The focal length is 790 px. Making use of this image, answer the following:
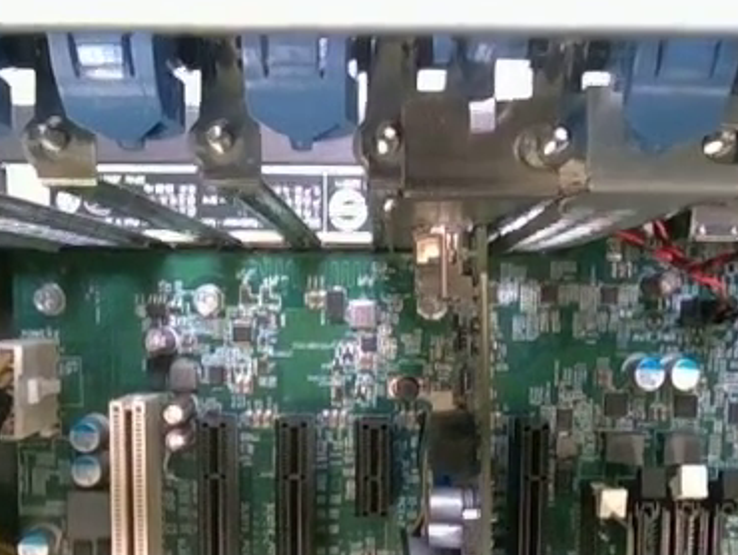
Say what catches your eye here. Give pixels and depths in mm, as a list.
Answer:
- motherboard [266, 338]: 207 mm

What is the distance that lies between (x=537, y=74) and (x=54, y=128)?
0.059m

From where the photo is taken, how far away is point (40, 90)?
0.096 metres

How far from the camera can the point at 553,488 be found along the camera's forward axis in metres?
0.204

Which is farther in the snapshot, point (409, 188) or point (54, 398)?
point (54, 398)

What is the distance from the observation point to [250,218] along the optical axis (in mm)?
153

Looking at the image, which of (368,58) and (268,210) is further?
(268,210)

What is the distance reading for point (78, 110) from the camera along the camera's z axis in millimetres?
86

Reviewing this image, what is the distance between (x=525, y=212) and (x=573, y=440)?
0.102 meters

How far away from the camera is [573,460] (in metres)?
0.204

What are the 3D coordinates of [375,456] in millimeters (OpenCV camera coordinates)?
(2, 46, 200)

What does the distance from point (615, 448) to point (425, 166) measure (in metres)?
0.129

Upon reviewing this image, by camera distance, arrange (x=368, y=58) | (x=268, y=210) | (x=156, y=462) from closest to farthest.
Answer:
(x=368, y=58) → (x=268, y=210) → (x=156, y=462)

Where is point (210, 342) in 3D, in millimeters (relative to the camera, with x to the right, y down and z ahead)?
(-42, 17, 207)

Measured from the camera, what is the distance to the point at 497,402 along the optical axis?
0.205m

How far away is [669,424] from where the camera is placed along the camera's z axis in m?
0.204

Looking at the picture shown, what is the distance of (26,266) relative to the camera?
0.208 m

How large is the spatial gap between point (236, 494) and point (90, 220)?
0.087 meters
